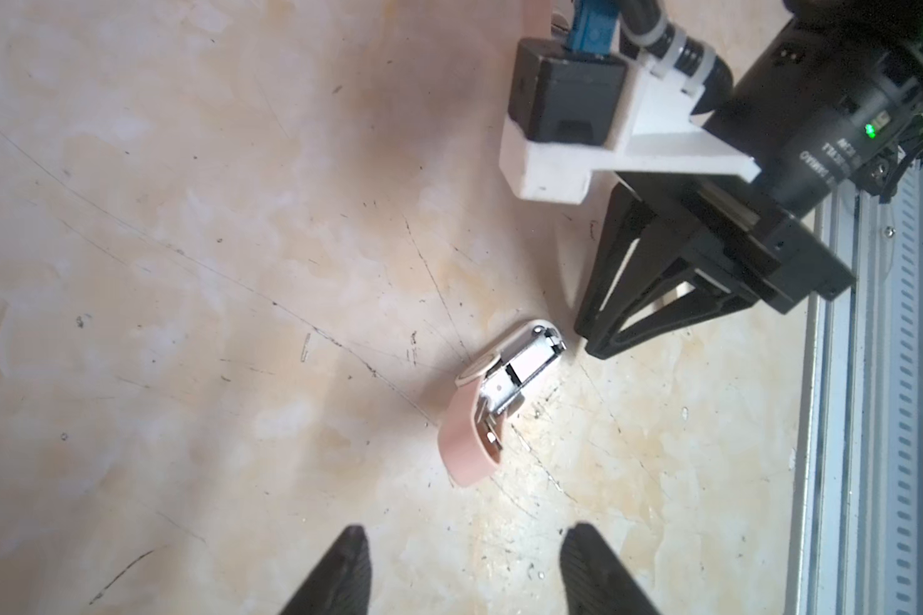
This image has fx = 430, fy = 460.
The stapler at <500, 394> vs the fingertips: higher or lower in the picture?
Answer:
higher
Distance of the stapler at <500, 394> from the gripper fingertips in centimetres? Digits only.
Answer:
11.6
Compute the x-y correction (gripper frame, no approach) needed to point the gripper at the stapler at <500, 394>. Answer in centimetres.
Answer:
right 1.7, then down 4.1
